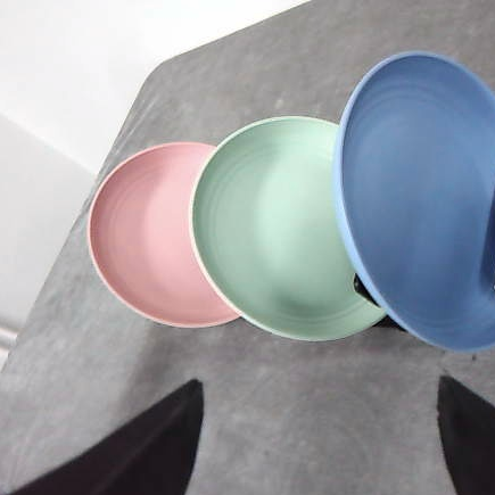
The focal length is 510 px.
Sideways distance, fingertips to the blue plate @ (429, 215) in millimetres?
78 mm to the right
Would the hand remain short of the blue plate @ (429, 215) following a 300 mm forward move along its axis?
No
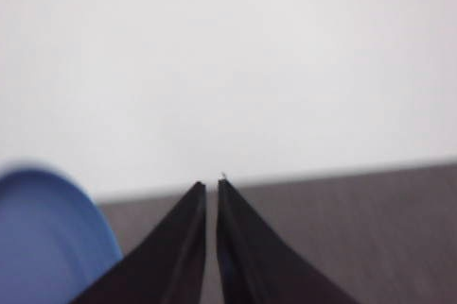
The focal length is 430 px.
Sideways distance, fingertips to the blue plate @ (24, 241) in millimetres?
150 mm to the left
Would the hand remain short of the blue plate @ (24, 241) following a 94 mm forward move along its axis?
Yes
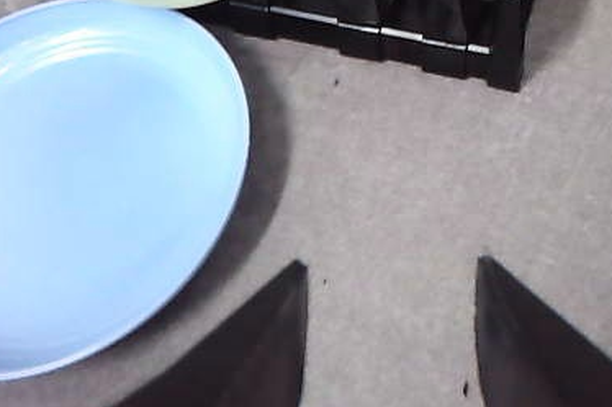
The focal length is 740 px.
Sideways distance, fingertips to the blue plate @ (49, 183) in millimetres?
168 mm to the left
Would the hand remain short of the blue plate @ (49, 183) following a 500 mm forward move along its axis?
No
